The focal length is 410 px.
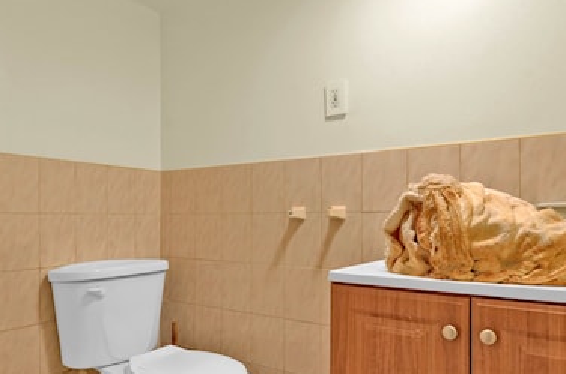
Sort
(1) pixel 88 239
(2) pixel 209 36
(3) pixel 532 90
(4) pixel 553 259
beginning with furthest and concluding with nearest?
(2) pixel 209 36 → (1) pixel 88 239 → (3) pixel 532 90 → (4) pixel 553 259

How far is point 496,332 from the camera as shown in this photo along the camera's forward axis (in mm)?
843

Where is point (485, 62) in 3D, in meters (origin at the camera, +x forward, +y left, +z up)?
(1.36, -0.58, 0.36)

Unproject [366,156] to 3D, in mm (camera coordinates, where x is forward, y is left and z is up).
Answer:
(1483, -275, 95)

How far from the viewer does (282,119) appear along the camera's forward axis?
168cm

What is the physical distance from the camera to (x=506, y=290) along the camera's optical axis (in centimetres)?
86

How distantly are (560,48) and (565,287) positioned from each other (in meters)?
0.72

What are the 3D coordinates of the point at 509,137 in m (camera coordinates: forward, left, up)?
(1.30, -0.64, 0.13)

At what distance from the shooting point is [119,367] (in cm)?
141

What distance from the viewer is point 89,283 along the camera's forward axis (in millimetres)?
1389

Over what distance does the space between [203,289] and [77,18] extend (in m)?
1.26

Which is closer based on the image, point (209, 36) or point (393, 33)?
point (393, 33)

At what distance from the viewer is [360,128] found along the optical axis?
4.98 ft

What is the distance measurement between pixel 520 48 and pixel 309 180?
2.38ft

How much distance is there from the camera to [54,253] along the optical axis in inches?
58.1

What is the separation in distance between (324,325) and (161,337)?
0.85 m

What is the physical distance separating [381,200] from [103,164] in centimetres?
114

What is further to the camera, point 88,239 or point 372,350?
point 88,239

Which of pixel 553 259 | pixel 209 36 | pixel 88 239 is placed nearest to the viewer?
pixel 553 259

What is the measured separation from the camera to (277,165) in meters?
1.66

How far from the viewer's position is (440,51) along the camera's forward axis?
4.65ft

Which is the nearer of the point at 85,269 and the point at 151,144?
the point at 85,269

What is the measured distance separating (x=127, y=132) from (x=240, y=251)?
76 cm
